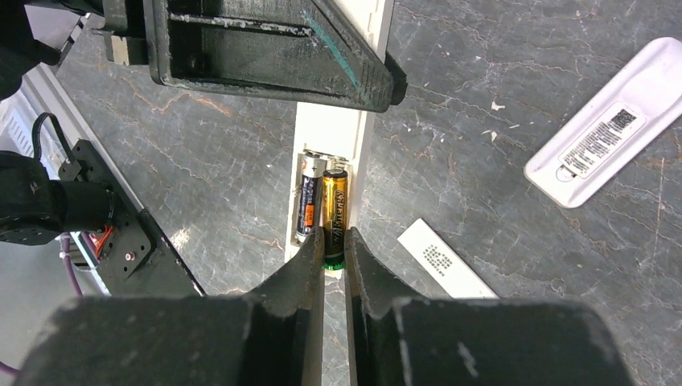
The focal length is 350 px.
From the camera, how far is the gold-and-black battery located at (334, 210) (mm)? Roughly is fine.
around 141 millimeters
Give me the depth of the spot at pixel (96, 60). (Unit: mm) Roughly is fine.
around 479 millimeters
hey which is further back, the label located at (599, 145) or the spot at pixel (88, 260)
the spot at pixel (88, 260)
